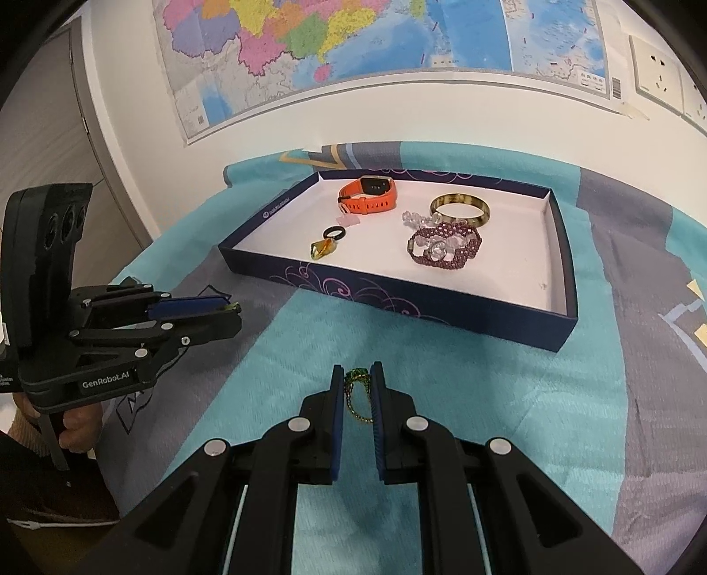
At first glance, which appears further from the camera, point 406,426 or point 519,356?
point 519,356

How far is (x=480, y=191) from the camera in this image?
0.252 meters

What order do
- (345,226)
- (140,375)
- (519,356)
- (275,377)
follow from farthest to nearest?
(345,226)
(275,377)
(519,356)
(140,375)

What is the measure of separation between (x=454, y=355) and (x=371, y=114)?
368mm

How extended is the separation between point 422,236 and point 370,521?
205mm

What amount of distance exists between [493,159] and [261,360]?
35.0 centimetres

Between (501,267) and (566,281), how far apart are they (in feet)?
0.187

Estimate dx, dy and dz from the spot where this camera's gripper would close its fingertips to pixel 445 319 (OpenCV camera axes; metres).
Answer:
(0.055, -0.028, 0.031)

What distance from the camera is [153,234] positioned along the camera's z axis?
3.654 feet

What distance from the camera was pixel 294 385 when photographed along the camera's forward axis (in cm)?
15.7

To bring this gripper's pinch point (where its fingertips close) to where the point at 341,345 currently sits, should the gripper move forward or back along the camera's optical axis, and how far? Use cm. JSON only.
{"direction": "forward", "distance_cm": 4.2}

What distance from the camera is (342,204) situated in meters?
0.279

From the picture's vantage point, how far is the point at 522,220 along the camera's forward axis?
0.225 metres

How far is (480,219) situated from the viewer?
0.224 m

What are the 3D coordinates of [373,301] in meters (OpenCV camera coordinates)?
(0.013, -0.003, 0.183)

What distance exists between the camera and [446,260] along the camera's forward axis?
7.86 inches

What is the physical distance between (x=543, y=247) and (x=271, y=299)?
0.243m

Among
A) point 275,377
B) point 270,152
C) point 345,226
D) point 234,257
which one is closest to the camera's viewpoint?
point 275,377

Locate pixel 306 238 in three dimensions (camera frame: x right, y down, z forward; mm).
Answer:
(-49, -70, 270)

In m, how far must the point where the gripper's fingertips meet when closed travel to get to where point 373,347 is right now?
0.039

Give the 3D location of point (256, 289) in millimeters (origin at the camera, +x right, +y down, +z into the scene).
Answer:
(-88, -15, 232)

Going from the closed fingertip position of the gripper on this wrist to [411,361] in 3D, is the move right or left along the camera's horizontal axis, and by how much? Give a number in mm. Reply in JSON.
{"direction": "right", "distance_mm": 32}

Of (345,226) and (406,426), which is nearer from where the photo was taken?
(406,426)

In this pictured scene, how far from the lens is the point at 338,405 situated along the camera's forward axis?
3.66 inches

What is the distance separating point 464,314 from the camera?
0.488 ft

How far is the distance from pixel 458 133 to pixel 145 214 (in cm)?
144.8
